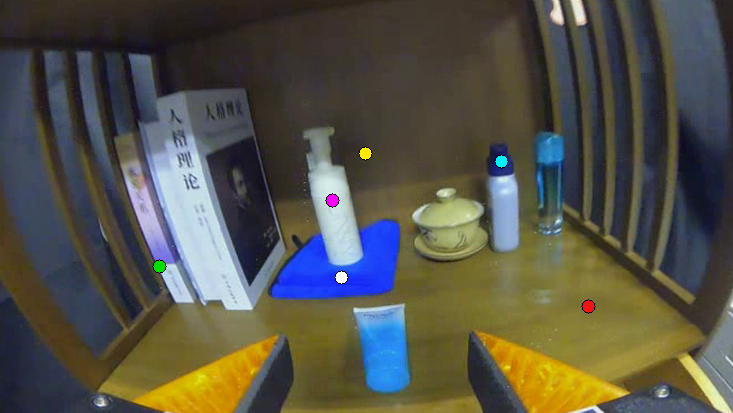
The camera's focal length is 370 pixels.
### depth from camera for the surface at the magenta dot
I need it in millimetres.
396

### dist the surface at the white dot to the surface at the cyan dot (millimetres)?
222

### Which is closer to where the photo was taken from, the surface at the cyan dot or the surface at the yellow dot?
surface at the cyan dot

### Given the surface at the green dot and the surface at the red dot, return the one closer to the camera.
surface at the red dot

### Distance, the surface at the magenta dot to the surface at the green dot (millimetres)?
224

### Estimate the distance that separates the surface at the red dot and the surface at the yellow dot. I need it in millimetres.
345

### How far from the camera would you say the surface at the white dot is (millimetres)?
383

